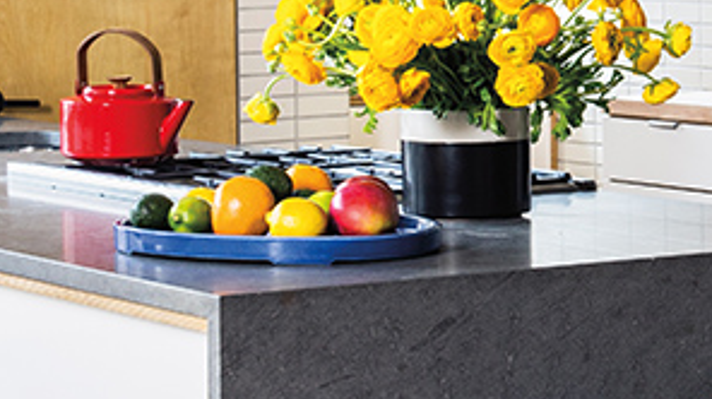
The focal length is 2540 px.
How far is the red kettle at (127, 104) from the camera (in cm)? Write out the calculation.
Opposite edges: (60, 102), (193, 102)
Real size ≈ 20.3 cm
Apparent size = 193 - 60 = 133 px
Depth = focal length × real size / apparent size = 2540 × 20.3 / 133 = 387.7 cm
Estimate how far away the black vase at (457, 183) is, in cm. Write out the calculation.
Opposite edges: (403, 181), (529, 177)
Real size ≈ 16.9 cm
Apparent size = √((529 - 403)² + (181 - 177)²) = 126 px
Depth = focal length × real size / apparent size = 2540 × 16.9 / 126 = 340.7 cm
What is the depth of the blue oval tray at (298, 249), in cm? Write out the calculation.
Opposite edges: (114, 245), (442, 239)
Real size ≈ 38.2 cm
Apparent size = √((442 - 114)² + (245 - 239)²) = 328 px
Depth = focal length × real size / apparent size = 2540 × 38.2 / 328 = 295.8 cm
